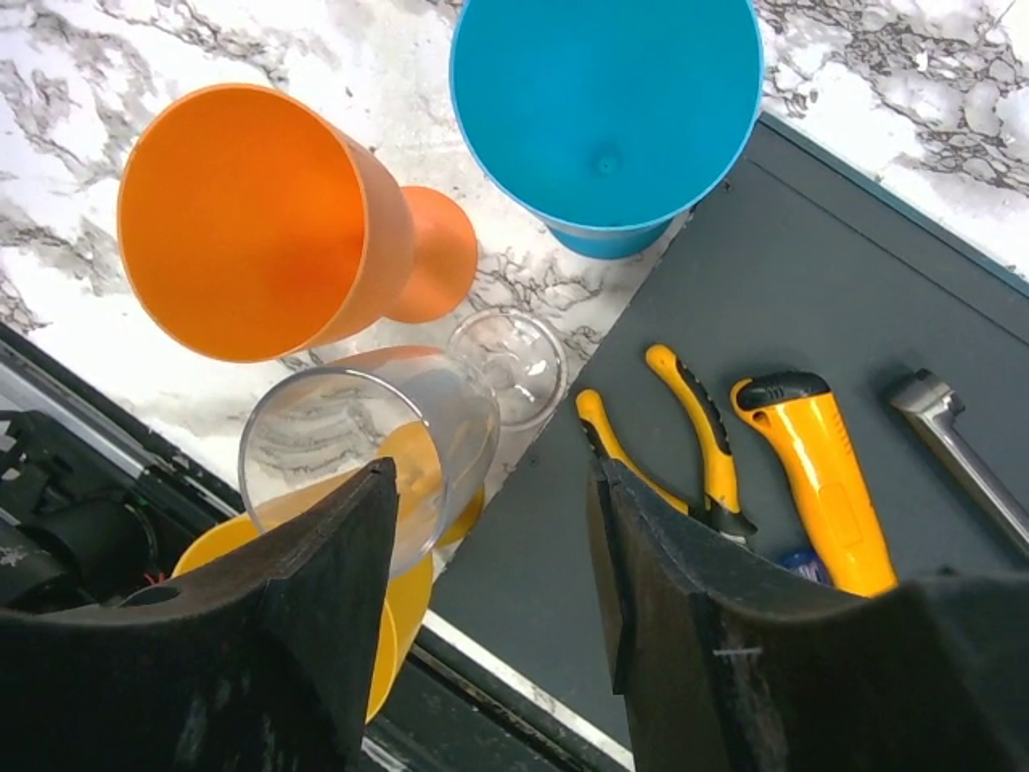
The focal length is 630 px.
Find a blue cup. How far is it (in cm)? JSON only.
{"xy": [605, 111], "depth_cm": 25.2}
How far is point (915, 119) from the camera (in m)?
0.302
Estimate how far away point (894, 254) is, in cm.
27.2
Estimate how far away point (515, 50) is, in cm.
19.6
